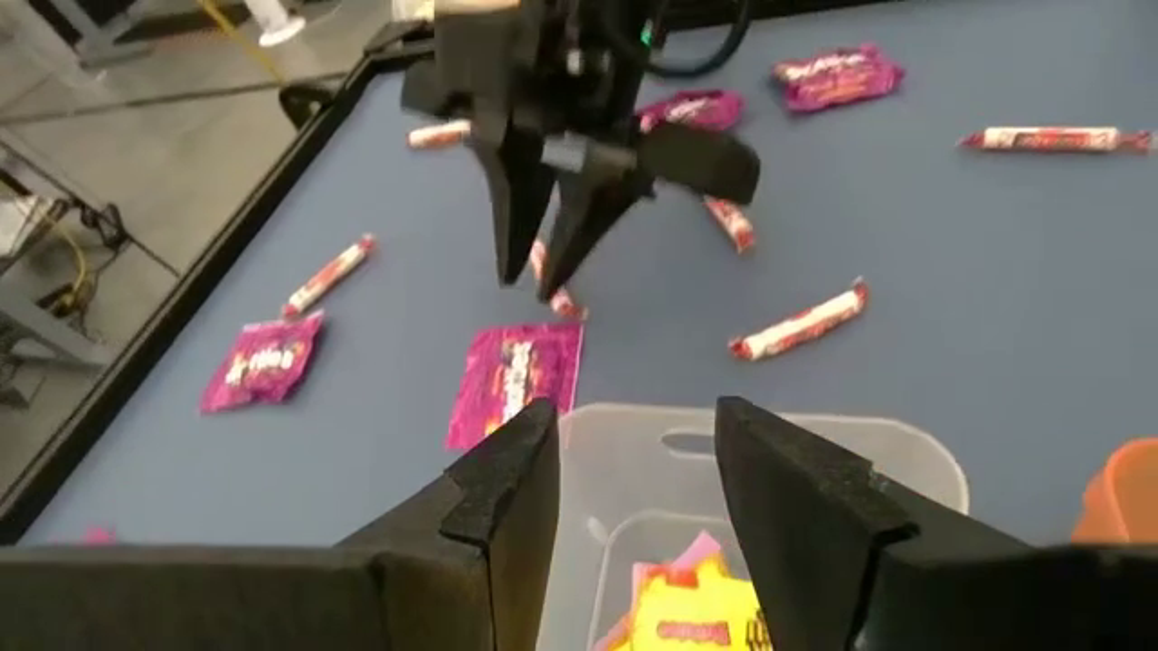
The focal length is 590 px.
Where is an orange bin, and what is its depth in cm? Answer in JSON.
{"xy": [1119, 516], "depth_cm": 17.0}
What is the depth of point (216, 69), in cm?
341.3
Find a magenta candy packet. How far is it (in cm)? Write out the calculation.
Pixel: (845, 75)
Opposite edges: (785, 89), (894, 64)
Size in pixels = sqrt((894 - 785)^2 + (89 - 64)^2) = 112 px
True size: about 7.8 cm
Depth = focal length * true size / size in pixels = 590 * 7.8 / 112 = 41.1 cm
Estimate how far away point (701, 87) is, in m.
0.48
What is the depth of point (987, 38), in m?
0.42
